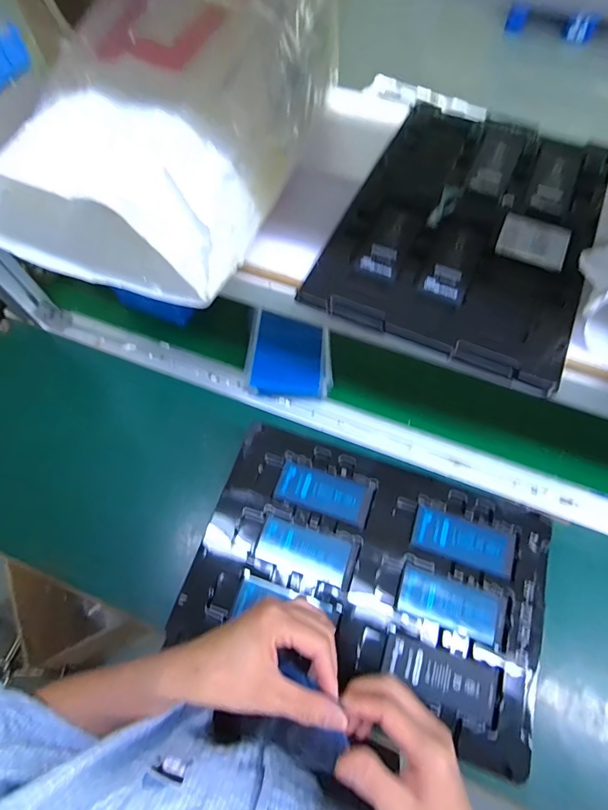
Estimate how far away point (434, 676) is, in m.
0.374
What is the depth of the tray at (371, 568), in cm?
41.4
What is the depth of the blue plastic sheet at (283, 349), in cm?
57.6
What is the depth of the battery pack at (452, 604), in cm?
40.2
